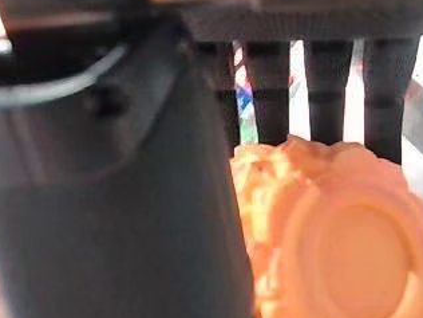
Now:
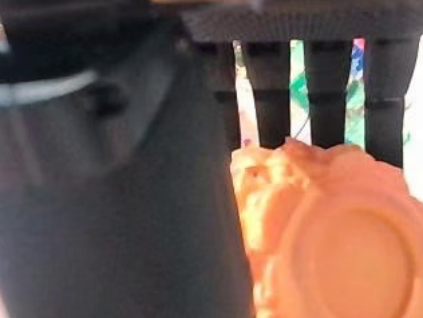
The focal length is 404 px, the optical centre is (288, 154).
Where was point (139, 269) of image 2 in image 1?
moved
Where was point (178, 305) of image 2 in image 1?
moved
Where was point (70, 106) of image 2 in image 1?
on the gripper
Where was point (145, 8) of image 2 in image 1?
on the gripper
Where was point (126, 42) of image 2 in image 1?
on the gripper
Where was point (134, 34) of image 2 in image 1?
on the gripper
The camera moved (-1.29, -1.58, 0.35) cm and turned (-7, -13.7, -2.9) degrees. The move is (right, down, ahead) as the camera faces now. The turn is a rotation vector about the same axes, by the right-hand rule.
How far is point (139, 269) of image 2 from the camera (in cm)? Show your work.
Match in image 1: it moved, so can't triangulate
Estimated depth ≈ 7.3 cm
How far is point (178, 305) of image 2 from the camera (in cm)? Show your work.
Match in image 1: it moved, so can't triangulate
Estimated depth ≈ 7.7 cm
